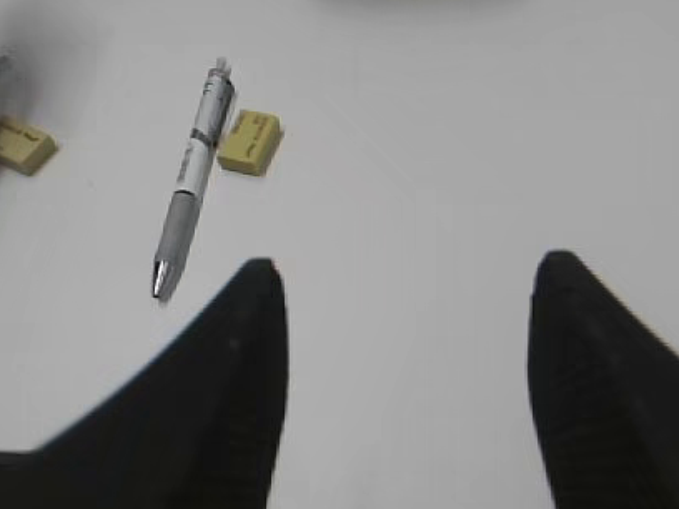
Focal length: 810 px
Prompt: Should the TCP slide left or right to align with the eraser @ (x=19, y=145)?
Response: Left

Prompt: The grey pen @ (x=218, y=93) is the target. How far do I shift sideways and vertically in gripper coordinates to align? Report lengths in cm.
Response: 9.6 cm left, then 7.9 cm down

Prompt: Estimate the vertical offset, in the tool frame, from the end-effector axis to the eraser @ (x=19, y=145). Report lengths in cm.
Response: 9.4 cm down

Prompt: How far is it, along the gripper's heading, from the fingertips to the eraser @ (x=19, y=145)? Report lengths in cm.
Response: 27.7 cm

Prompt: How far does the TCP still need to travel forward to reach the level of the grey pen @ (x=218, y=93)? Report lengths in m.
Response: 0.307 m

